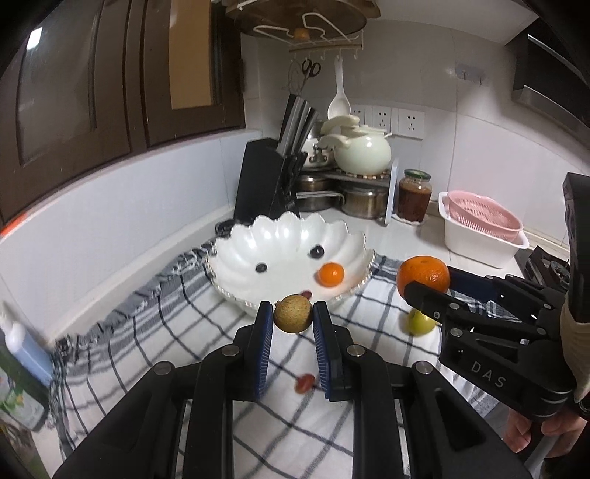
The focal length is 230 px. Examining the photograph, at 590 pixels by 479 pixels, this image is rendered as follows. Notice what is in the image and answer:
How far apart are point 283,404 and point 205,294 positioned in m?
0.24

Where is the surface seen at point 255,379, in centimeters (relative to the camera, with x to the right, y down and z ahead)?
(-1.2, 4.2, 6.5)

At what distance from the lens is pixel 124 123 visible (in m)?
0.33

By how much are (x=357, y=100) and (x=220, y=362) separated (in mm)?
776

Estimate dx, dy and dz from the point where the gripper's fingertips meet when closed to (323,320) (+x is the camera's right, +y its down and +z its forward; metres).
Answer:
(0.015, -0.003, -0.030)

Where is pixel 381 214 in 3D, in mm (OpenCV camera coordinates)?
(261, -106, 627)

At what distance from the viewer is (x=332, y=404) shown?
22.1cm

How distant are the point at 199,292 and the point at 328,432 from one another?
322 mm

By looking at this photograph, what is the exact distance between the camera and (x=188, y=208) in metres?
0.49

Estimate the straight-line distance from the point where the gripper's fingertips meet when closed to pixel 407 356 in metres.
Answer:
0.24

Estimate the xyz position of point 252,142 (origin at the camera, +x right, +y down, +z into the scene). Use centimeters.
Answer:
(-8.9, -24.0, 46.0)

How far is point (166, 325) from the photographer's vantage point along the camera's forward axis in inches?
12.79

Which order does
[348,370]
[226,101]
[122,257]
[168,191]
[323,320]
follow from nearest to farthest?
[348,370] → [323,320] → [122,257] → [168,191] → [226,101]

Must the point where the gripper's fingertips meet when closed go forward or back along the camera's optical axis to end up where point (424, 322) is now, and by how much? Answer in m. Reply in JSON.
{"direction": "forward", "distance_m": 0.141}

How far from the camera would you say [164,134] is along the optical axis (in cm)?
42.6

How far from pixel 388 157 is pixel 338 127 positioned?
0.15 m

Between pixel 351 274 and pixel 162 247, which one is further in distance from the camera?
pixel 162 247

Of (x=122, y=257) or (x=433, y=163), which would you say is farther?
(x=433, y=163)

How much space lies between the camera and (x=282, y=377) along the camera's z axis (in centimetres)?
25.8

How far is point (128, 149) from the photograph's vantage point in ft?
1.18

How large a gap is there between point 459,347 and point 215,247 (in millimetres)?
392

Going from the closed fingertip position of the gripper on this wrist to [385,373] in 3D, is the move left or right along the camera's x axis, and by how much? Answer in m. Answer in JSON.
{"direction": "right", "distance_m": 0.030}

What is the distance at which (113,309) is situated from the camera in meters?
0.33

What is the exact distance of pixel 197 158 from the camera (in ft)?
1.55

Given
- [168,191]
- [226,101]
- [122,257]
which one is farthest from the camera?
[226,101]

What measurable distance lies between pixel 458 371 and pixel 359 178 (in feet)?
1.77
